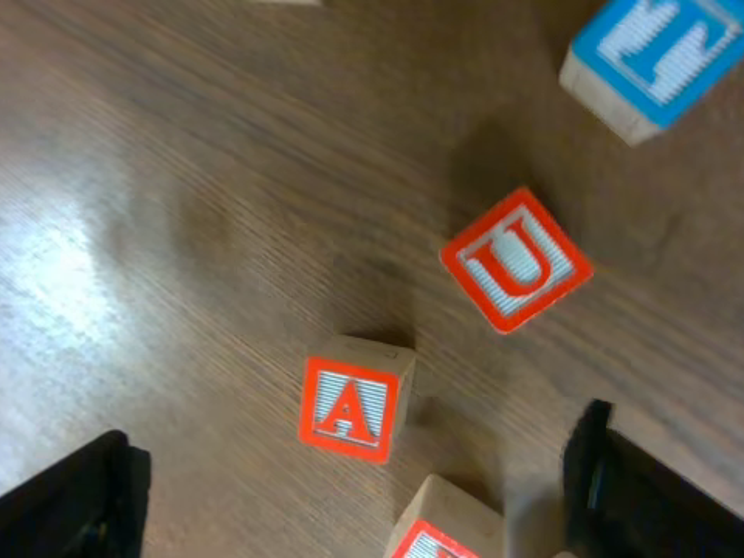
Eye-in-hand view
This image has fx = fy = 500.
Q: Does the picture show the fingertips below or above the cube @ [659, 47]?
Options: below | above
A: below
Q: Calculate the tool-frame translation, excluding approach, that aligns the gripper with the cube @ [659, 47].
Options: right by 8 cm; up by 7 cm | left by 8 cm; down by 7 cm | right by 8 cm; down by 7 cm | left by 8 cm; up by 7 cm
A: right by 8 cm; up by 7 cm
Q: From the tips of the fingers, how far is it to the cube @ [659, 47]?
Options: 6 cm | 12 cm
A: 12 cm
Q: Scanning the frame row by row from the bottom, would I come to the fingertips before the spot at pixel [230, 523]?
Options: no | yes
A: no
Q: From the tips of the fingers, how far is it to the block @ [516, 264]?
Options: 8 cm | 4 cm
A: 8 cm
